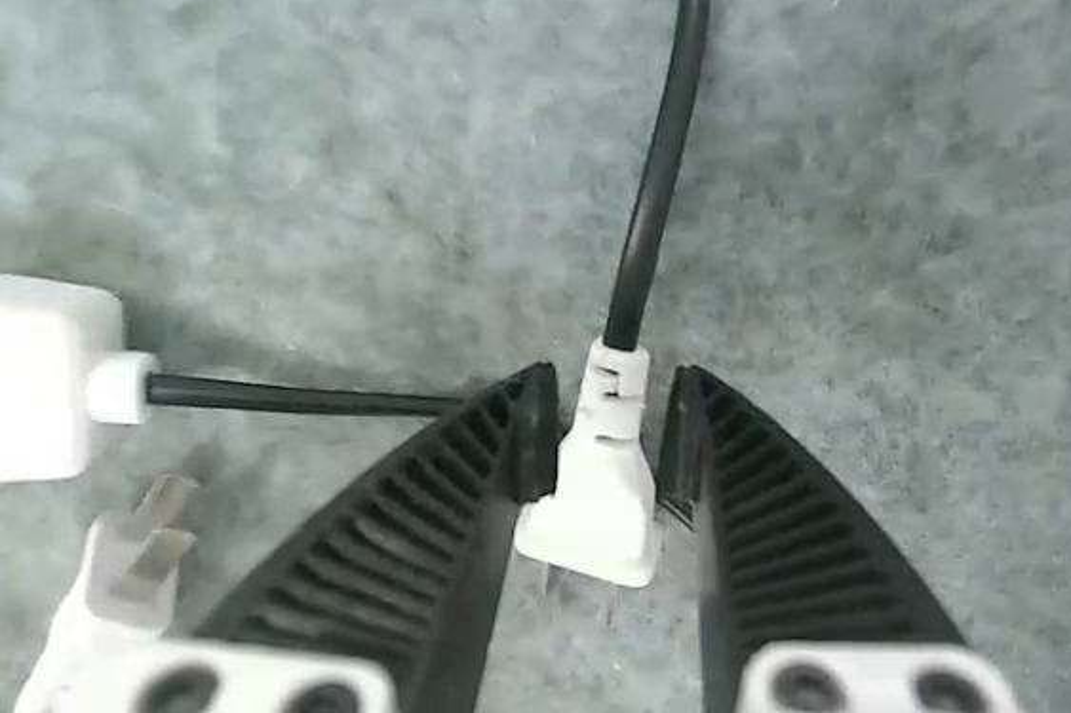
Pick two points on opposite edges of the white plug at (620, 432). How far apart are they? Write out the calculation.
Real span ≈ 3.8 cm
Edge pixels: (578, 572), (646, 350)
Span in the image = √((646 - 578)² + (572 - 350)²) = 232 px
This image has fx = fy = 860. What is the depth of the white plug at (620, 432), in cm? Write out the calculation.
Depth = focal length · real span / span in the image = 860 · 3.8 / 232 = 14.1 cm
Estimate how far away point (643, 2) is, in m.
0.14
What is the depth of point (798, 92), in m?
0.14
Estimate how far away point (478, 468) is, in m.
0.11
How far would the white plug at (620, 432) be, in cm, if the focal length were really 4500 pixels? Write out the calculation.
Depth = focal length · real span / span in the image = 4500 · 3.8 / 232 = 73.7 cm
